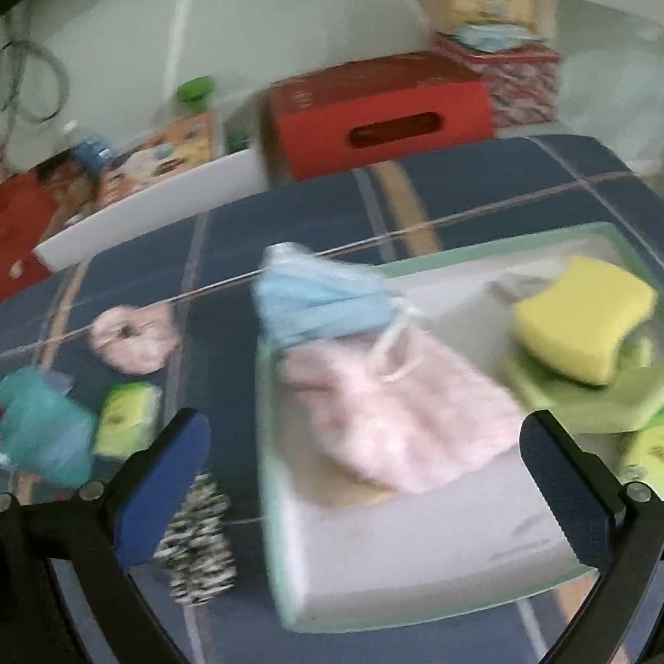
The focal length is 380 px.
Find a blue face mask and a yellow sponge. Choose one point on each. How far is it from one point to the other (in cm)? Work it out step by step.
Blue face mask: at (321, 298), depth ≈ 24.6 cm
Yellow sponge: at (584, 323), depth ≈ 20.3 cm
Difference across the image ≈ 16.4 cm
Depth difference = 24.6 − 20.3 = 4.3 cm
Distance = √(difference across the image² + depth difference²) = √(16.4² + 4.3²) = 17.0 cm
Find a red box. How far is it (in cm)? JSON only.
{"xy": [379, 115], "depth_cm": 50.0}
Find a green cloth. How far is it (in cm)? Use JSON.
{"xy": [599, 396], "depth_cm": 18.9}
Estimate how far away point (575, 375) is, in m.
0.195
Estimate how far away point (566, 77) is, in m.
0.740
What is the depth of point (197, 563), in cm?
16.7
